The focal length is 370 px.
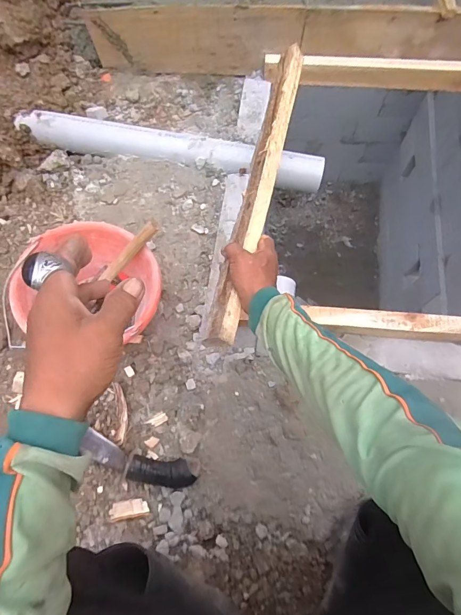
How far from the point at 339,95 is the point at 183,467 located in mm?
2080

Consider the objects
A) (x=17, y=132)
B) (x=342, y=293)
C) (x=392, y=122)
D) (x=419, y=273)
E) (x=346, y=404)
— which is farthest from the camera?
(x=342, y=293)

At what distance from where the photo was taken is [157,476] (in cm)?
65.2

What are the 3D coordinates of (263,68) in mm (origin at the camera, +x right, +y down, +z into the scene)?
(87, -632, 972)

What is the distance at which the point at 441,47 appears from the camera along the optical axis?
2.895ft

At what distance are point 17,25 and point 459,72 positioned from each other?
1113mm

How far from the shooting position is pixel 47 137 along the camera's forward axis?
0.905 meters

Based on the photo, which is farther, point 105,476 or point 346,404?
point 105,476

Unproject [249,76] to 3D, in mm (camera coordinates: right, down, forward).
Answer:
(51, -624, 993)

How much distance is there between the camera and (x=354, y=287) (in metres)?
2.349

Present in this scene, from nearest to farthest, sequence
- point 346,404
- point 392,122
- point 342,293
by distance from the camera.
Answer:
1. point 346,404
2. point 392,122
3. point 342,293

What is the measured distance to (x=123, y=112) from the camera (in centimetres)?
95.8

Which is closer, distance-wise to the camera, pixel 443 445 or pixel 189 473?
pixel 443 445

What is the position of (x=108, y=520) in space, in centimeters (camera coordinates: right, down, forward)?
(-21.5, 37.7, 65.0)

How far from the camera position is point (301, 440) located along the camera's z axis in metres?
0.702

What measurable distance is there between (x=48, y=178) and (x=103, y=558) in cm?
84.5

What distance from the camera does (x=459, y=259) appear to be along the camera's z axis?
57.99 inches

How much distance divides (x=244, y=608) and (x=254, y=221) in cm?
63.1

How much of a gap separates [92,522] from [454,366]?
29.03 inches

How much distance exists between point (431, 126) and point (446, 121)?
15.1 centimetres

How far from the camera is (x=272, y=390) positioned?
72.5 centimetres

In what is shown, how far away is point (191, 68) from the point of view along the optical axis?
1012 mm

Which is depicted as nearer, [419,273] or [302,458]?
[302,458]
